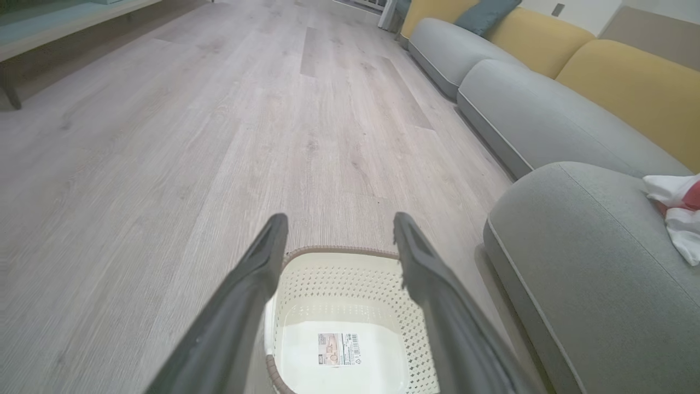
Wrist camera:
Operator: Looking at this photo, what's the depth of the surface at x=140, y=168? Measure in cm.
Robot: 69.9 cm.
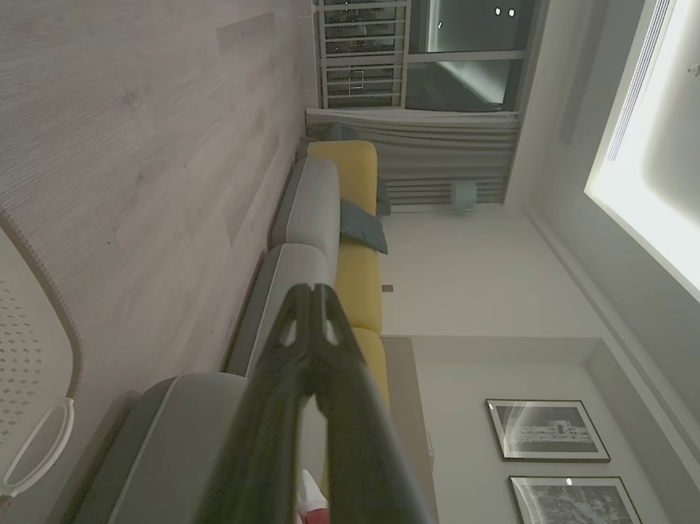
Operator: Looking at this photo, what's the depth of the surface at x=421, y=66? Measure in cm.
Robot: 423.8 cm.
